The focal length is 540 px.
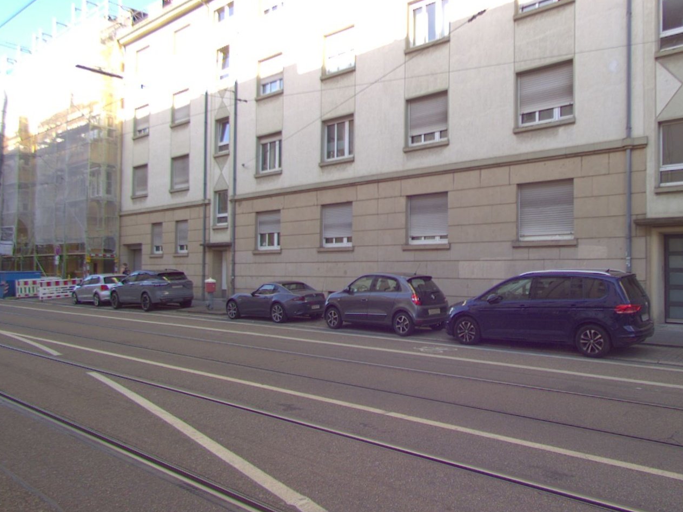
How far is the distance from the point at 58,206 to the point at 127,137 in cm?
622

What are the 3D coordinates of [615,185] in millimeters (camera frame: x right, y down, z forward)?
(7057, -1770, 13215)

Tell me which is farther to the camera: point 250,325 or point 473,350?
point 250,325

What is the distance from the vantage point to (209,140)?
87.4ft

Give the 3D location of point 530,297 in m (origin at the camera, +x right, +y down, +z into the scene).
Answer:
(3.90, 0.83, 10.73)

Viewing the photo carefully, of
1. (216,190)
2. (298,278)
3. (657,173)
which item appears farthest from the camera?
(216,190)

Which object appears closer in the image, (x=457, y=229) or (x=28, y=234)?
(x=457, y=229)

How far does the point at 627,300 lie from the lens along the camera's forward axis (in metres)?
9.48

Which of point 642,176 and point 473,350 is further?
point 642,176

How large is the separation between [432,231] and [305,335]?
609 cm

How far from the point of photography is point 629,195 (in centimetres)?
1283

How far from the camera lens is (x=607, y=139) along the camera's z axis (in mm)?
13404

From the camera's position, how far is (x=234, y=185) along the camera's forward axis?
82.0 feet

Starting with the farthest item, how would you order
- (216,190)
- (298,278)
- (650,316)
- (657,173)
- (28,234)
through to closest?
(28,234) → (216,190) → (298,278) → (657,173) → (650,316)

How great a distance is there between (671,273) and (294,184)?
46.8 ft

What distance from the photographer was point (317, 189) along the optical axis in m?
21.1

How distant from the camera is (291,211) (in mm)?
22269

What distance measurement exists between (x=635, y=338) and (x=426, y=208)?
30.1ft

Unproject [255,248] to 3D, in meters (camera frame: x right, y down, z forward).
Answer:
(-3.66, -0.29, 23.97)

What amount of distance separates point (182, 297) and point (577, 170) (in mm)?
15836

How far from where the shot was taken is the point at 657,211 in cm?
1253

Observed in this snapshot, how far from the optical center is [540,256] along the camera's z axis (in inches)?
576

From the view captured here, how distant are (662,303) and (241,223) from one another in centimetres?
1743
